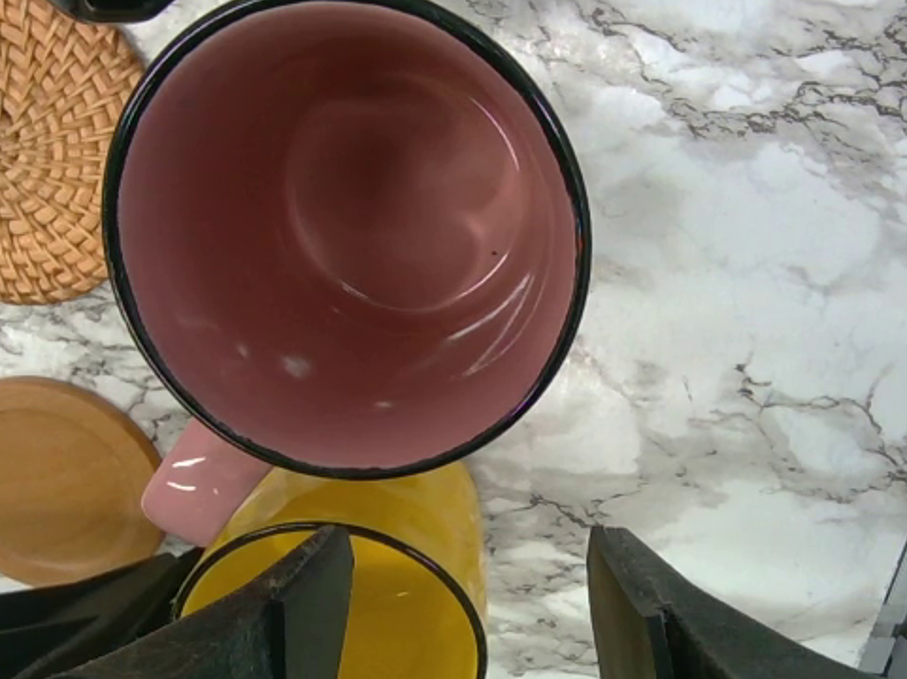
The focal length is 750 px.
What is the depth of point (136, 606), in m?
0.220
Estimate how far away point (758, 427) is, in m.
0.284
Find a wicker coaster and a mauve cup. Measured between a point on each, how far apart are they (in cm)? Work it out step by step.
Wicker coaster: pixel (12, 89), depth: about 22.6 cm
Mauve cup: pixel (351, 240), depth: about 23.5 cm
Gap across the image: about 11.2 cm
Depth gap = 23.5 - 22.6 = 0.9 cm
Straight-line distance = sqrt(gap across the image^2 + depth gap^2) = sqrt(11.2^2 + 0.9^2) = 11.2 cm
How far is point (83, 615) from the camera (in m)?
0.214
